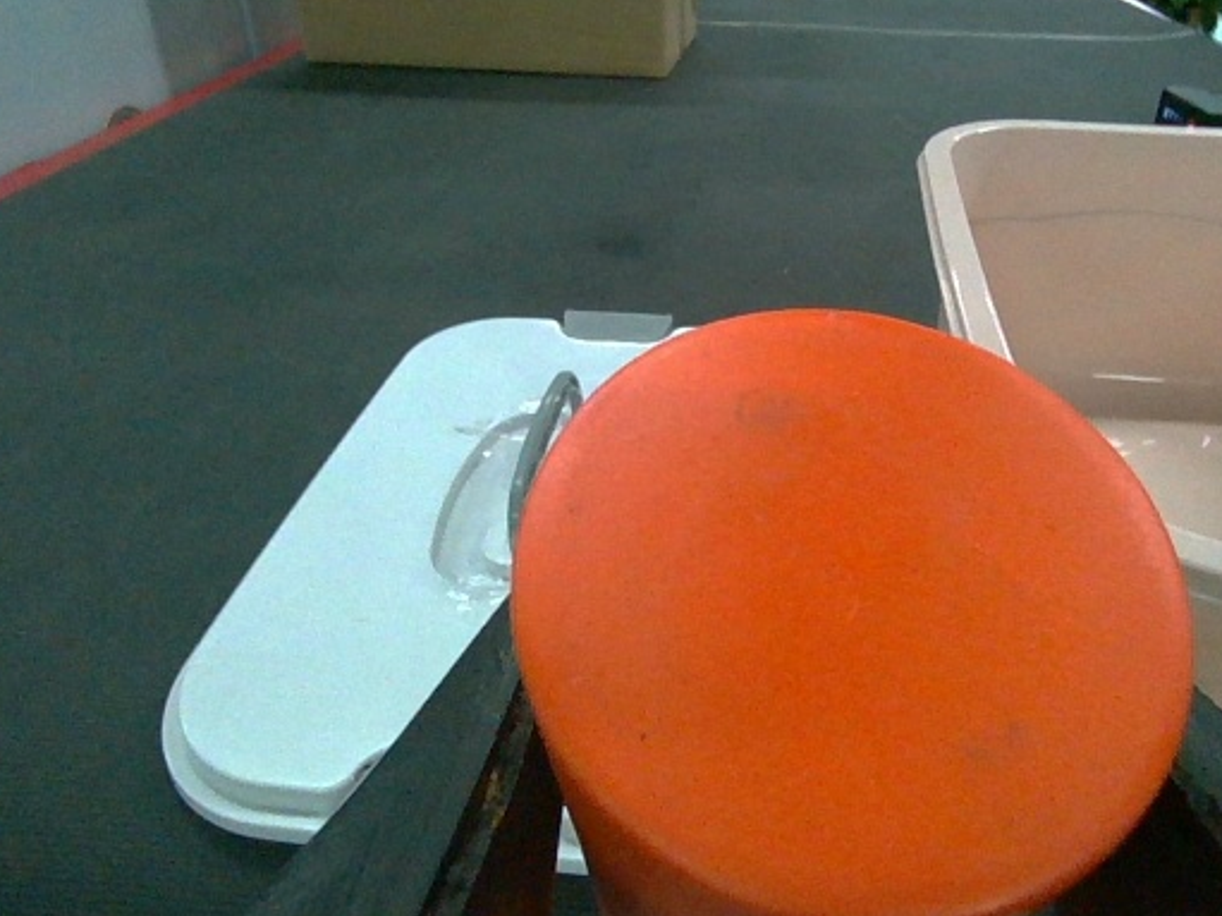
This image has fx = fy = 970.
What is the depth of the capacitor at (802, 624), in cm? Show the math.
Actual size ≈ 4.5 cm
Edges: (515, 624), (1192, 624)
Size in the image = 1192 − 515 = 677 px
Depth = focal length × actual size ÷ size in the image = 970 × 4.5 ÷ 677 = 6.4 cm
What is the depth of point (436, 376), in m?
0.535
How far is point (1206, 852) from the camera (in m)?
0.064
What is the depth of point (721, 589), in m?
0.062
